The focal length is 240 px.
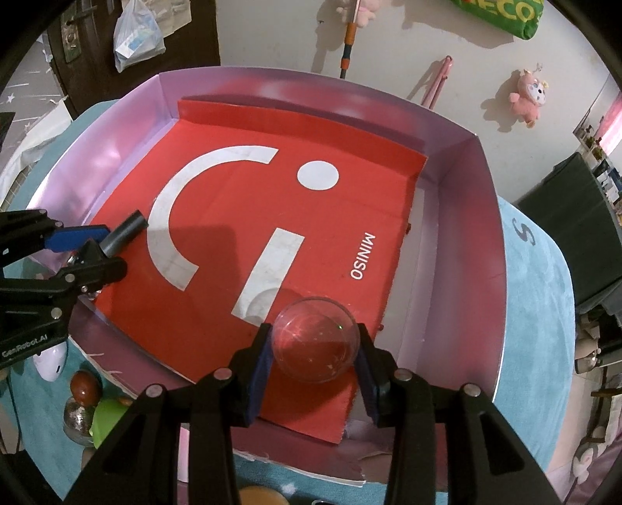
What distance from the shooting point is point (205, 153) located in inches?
7.17

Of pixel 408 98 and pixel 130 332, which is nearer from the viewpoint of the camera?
pixel 130 332

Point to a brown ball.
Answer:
(84, 388)

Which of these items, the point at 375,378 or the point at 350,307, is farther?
the point at 350,307

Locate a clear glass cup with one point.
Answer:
(315, 338)

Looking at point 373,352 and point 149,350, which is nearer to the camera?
point 373,352

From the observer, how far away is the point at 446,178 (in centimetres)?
16.9

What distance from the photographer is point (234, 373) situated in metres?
0.076

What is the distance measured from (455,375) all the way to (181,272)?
0.169 meters

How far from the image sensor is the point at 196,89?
0.546 feet

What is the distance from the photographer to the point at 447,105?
732mm

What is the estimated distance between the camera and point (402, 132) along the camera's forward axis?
157mm

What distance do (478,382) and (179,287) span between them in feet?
0.560

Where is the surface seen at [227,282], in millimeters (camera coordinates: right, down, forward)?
(-52, 8, 142)

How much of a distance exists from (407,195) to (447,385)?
0.464 ft

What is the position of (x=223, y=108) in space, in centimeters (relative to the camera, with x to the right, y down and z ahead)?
(-8.4, -15.3, 17.7)

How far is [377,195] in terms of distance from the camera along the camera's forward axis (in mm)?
172

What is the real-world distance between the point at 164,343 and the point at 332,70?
1.170m

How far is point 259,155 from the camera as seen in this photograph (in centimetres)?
18.3
